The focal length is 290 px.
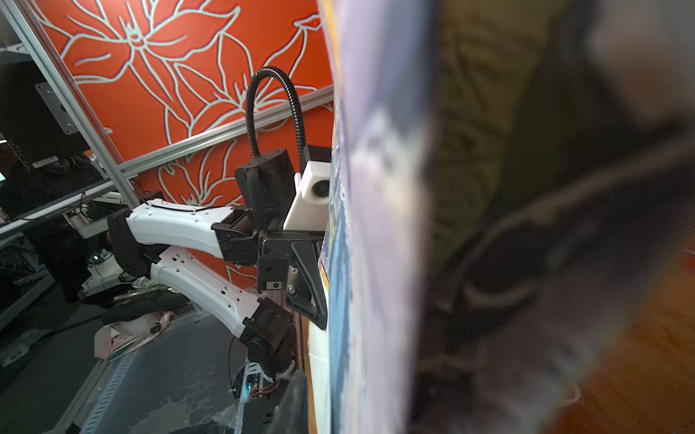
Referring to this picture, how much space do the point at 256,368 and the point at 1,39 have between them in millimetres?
855

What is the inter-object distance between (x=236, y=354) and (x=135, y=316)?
0.397m

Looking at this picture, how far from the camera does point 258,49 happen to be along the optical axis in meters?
0.629

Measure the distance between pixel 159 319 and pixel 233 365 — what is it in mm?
342

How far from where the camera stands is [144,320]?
0.783 metres

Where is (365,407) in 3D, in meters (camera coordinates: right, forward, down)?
(0.005, 0.087, 0.054)

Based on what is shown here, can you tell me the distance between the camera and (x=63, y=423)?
57.7 cm

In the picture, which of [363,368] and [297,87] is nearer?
[363,368]

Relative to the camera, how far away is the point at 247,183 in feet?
1.078

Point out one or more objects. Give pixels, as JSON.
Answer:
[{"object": "bag", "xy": [373, 240]}]

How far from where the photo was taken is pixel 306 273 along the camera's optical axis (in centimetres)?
26.5

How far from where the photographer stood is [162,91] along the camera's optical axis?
0.615 metres

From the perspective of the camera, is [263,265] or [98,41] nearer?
[263,265]

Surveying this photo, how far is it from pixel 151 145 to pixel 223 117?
7.06 inches

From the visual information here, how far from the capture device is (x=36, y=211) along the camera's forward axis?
642 millimetres

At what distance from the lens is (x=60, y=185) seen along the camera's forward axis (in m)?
0.720

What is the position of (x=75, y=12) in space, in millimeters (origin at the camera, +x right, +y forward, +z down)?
(-535, 536, -374)

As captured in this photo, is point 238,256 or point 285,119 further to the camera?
point 285,119
